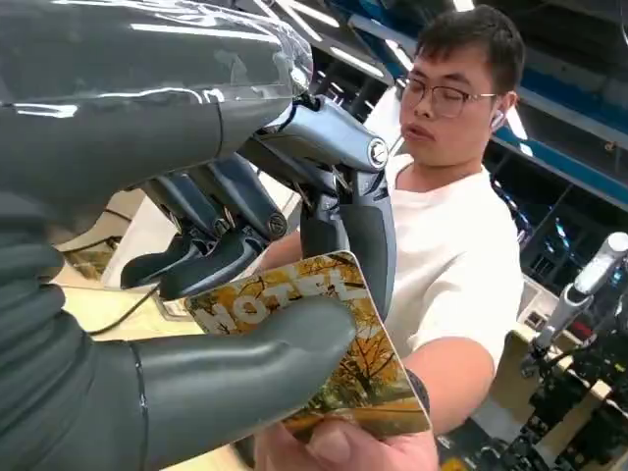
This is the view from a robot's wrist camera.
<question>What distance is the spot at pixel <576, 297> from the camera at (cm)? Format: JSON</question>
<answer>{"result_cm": 170.6}</answer>
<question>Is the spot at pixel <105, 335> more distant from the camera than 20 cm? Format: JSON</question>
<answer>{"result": true}</answer>
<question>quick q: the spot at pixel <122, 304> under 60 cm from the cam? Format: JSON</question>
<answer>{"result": true}</answer>
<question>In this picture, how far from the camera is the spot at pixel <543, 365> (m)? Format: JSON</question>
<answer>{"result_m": 1.805}</answer>
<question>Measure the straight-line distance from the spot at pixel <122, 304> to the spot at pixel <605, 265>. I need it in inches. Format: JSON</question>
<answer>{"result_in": 72.4}</answer>
